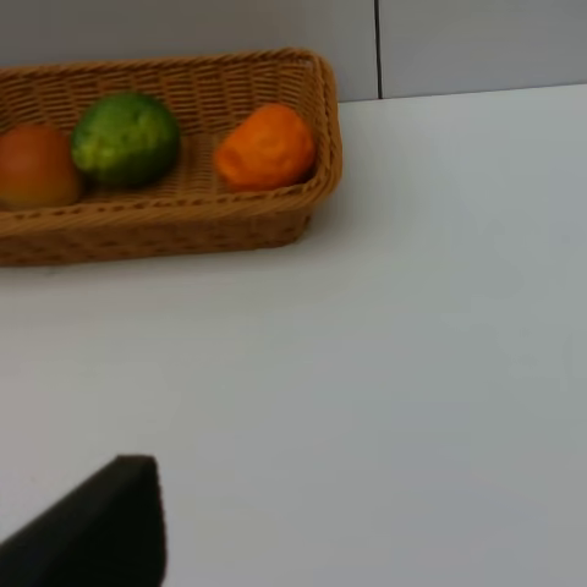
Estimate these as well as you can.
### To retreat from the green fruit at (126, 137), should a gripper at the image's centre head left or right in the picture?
Right.

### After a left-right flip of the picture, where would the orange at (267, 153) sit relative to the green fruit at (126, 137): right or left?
Left.

